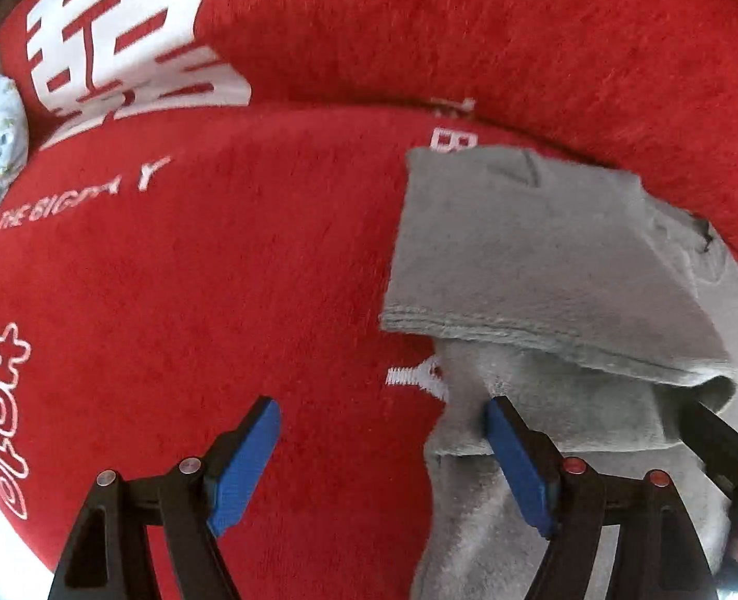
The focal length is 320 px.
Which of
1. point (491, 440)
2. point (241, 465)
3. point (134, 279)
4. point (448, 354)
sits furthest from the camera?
point (134, 279)

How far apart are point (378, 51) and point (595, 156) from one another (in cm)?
19.3

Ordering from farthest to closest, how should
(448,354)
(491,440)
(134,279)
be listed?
1. (134,279)
2. (448,354)
3. (491,440)

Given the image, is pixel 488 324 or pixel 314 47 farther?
pixel 314 47

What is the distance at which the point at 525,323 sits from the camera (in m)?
0.117

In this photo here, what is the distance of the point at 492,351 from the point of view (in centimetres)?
12.3

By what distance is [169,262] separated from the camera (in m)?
0.173

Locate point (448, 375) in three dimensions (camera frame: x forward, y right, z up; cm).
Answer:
(12.4, 3.2, -3.0)

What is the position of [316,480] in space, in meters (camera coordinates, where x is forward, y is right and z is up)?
(0.128, -0.024, -0.081)

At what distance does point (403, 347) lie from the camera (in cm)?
15.1

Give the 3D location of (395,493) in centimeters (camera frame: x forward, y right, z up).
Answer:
(12.4, 1.1, -8.5)

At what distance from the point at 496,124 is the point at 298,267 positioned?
19.7cm

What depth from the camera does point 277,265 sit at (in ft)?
0.564

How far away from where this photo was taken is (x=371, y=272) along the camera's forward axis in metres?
0.168

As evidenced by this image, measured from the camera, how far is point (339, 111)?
230mm

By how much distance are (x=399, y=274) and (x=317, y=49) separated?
7.35 inches

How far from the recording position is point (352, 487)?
0.126m

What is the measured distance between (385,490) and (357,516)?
19 mm

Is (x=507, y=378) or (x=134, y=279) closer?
(x=507, y=378)

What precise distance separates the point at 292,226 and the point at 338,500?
148 mm

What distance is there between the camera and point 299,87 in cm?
22.8

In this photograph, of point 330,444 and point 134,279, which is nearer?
point 330,444

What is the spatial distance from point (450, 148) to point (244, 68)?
193 millimetres
